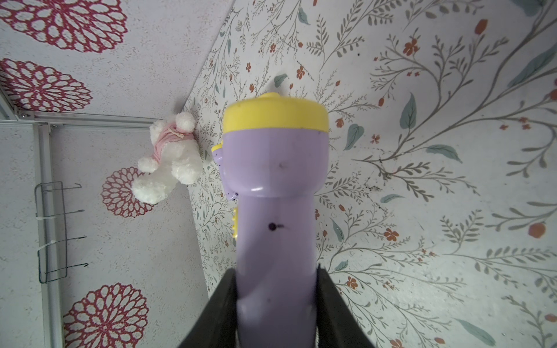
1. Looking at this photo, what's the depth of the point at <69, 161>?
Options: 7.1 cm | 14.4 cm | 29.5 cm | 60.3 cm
60.3 cm
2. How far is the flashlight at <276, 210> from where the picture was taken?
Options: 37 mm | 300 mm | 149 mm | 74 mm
74 mm
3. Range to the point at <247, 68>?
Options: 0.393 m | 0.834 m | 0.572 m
0.393 m
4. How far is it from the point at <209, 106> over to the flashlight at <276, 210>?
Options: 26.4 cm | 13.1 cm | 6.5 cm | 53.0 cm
53.0 cm
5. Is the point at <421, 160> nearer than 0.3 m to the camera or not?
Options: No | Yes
Yes
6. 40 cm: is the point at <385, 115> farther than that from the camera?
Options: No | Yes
No
